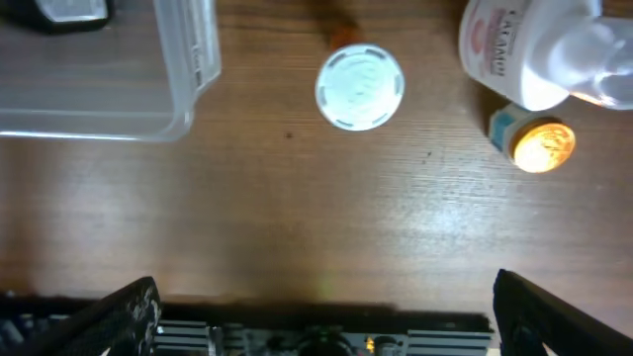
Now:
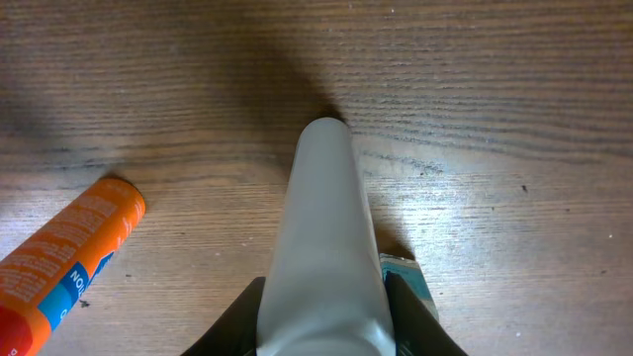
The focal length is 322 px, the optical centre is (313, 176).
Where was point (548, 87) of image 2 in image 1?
out of view
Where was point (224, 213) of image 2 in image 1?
[415, 59]
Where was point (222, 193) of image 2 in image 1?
[419, 43]
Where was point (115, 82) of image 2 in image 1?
out of view
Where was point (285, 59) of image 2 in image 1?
out of view
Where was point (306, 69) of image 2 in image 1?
out of view
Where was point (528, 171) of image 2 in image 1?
out of view
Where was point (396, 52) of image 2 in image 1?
out of view
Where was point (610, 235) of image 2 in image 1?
out of view
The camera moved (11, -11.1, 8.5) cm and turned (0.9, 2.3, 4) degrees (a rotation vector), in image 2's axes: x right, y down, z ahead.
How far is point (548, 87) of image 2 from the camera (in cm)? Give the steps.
Match in image 1: out of view, so can't triangulate
Estimated depth: about 13.8 cm
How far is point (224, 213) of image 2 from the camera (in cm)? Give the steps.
Match in image 1: (415, 59)
Lens distortion: small
Corrected for the turn = (415, 59) rotated by (-0.9, -2.3, -4) degrees = (392, 60)
Parallax in x = 392 - 224 = 168 px
Pixels from centre = 392 - 313 = 79 px
Depth = (focal length * move right - pixels from centre * move ahead) / parallax = (322 * 11 - 79 * 8.5) / 168 = (3542 - 671.5) / 168 = 2870.5 / 168 = 17.1 cm
